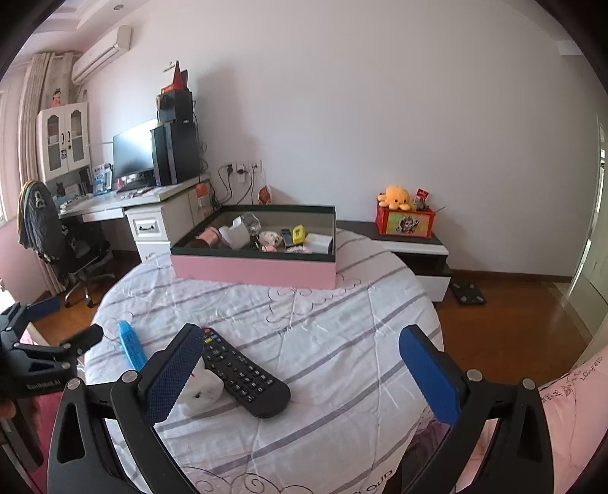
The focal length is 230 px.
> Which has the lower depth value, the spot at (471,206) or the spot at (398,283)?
the spot at (398,283)
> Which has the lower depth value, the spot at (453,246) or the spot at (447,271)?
the spot at (447,271)
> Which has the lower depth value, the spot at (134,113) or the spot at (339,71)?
the spot at (339,71)
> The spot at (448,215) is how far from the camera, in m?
roughly 1.35 m
